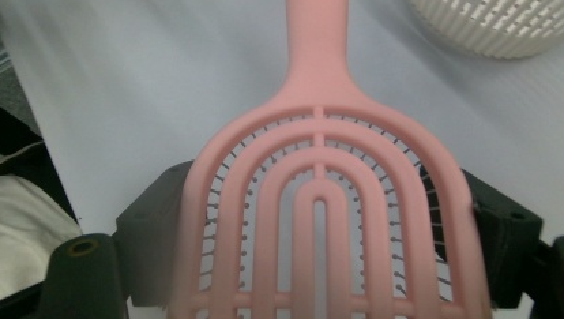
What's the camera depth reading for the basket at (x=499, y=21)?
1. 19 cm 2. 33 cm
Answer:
1
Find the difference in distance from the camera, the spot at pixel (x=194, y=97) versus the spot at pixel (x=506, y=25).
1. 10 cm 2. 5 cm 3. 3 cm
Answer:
2
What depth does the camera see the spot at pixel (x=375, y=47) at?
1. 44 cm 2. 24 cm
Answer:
2
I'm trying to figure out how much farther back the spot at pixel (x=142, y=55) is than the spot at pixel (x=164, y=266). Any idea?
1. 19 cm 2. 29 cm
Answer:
1
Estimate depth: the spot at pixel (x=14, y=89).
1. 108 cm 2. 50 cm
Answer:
1
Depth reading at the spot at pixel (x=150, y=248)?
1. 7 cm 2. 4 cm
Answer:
1
